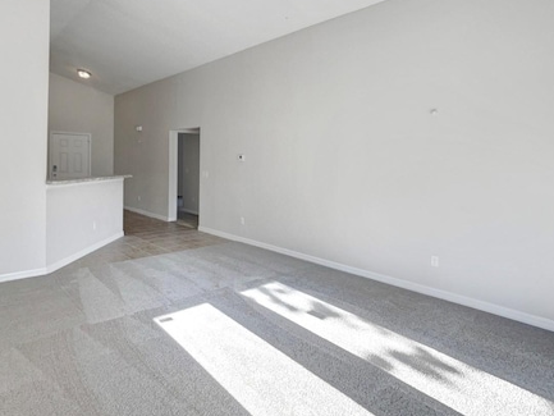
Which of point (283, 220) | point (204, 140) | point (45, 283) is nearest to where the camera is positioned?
point (45, 283)

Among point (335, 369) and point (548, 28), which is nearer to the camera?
point (335, 369)

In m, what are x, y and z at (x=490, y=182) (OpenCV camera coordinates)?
(1.90, -0.25, 3.47)

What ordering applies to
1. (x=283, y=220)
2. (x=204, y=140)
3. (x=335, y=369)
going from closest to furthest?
1. (x=335, y=369)
2. (x=283, y=220)
3. (x=204, y=140)

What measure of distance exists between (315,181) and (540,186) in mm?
2376

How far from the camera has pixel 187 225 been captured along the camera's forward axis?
7.24 m

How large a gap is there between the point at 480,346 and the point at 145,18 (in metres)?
5.43

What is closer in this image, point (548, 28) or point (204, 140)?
point (548, 28)

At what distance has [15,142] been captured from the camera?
359 cm

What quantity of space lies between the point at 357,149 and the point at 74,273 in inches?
142

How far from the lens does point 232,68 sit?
5883 mm

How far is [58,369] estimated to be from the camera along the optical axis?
224 centimetres

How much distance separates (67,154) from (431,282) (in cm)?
847

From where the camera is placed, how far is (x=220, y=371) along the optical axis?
2.33 metres

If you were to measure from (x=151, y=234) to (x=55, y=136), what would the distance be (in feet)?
14.4

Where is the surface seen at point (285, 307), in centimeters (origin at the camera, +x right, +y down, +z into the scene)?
(6, 89, 339)

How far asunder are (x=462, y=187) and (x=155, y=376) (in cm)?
312

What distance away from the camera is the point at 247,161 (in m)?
5.83

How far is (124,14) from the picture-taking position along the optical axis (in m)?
4.89

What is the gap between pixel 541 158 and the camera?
319cm

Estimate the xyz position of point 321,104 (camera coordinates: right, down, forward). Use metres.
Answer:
(0.56, -1.36, 4.72)

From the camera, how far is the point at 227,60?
5.95m

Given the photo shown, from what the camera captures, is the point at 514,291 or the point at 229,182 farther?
the point at 229,182
